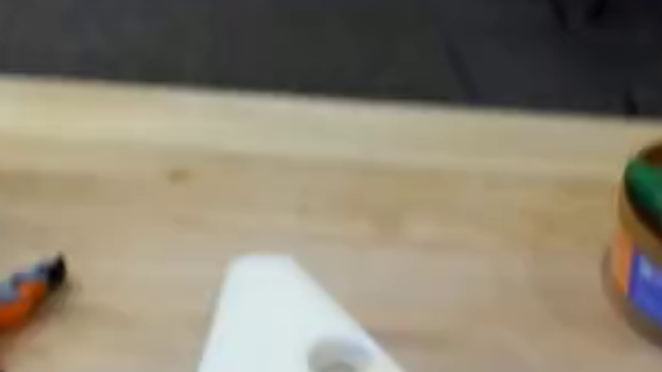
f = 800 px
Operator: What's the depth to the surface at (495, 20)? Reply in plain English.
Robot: The surface at (495, 20) appears at a camera distance of 261.0 cm.
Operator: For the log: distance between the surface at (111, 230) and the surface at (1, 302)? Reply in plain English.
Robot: The distance of the surface at (111, 230) from the surface at (1, 302) is about 10.4 cm.
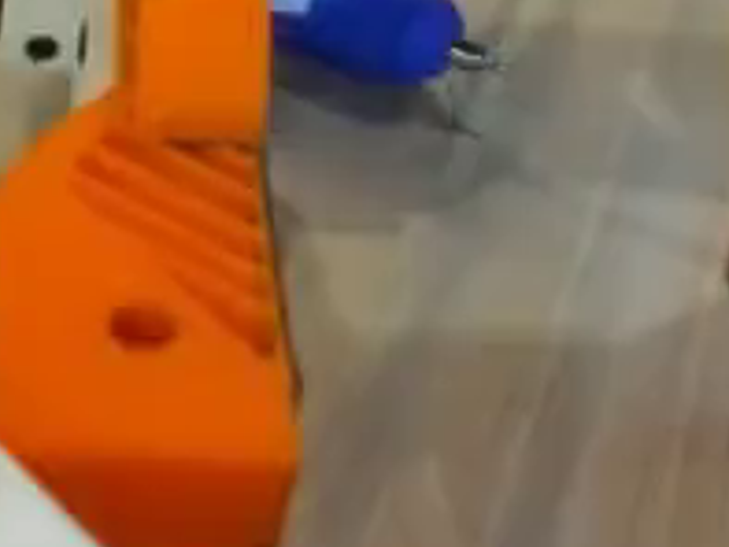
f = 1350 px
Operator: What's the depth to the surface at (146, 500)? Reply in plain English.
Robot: The surface at (146, 500) appears at a camera distance of 15.2 cm.
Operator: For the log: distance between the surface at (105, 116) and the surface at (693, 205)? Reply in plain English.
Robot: The distance of the surface at (105, 116) from the surface at (693, 205) is about 34.2 cm.
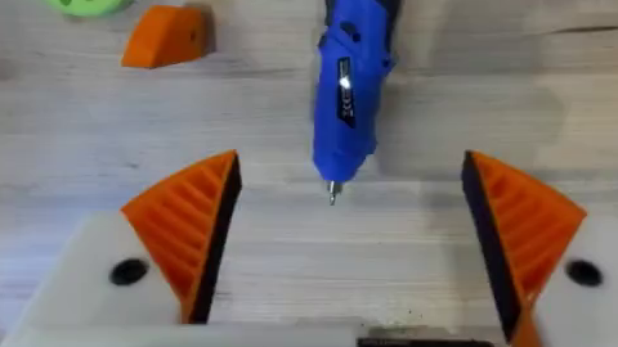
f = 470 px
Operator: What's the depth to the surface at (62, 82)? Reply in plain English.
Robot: The surface at (62, 82) appears at a camera distance of 41.0 cm.
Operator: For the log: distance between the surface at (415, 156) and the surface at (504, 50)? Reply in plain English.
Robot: The distance of the surface at (415, 156) from the surface at (504, 50) is about 10.8 cm.
